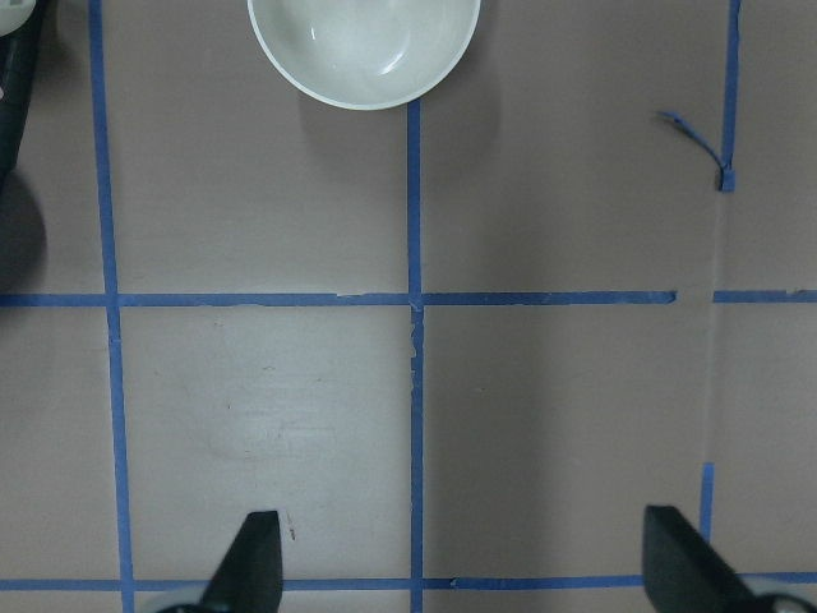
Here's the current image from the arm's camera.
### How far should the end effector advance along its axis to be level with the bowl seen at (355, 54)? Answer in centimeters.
around 29.9 centimeters

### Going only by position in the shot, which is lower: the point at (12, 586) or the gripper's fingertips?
the point at (12, 586)

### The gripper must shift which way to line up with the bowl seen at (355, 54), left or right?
left

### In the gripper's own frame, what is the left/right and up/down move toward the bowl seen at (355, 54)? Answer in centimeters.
5.6 centimeters left, 21.2 centimeters up

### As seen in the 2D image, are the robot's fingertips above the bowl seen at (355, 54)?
no

